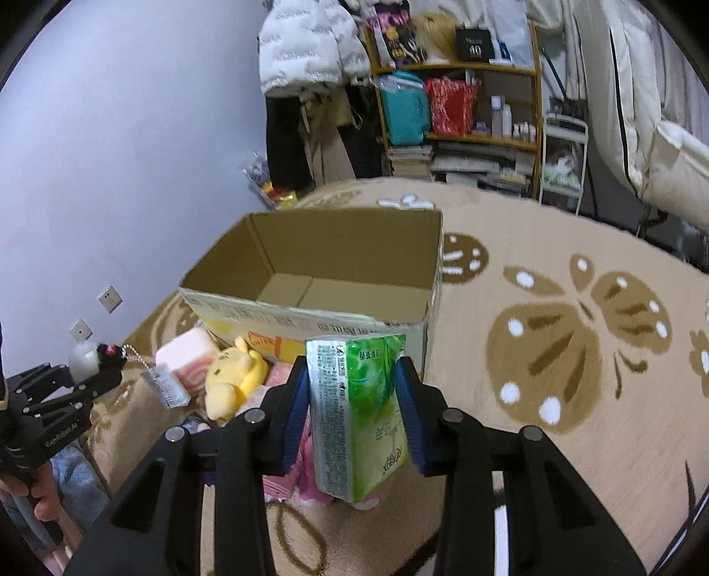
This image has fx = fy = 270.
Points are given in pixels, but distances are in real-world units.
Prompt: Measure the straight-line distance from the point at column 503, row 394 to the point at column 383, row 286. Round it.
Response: Somewhere around 19 cm.

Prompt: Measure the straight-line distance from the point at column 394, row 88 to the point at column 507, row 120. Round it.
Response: Somewhere around 50 cm.

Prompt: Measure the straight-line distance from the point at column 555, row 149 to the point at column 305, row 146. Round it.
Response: Somewhere around 111 cm.

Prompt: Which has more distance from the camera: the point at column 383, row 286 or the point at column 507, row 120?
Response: That would be the point at column 507, row 120.

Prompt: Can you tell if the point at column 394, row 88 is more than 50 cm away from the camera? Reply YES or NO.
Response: YES

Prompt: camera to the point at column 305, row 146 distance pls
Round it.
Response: The point at column 305, row 146 sits about 109 cm away.

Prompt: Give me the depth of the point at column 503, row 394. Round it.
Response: 22 cm, roughly.

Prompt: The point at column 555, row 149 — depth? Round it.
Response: Its depth is about 80 cm.

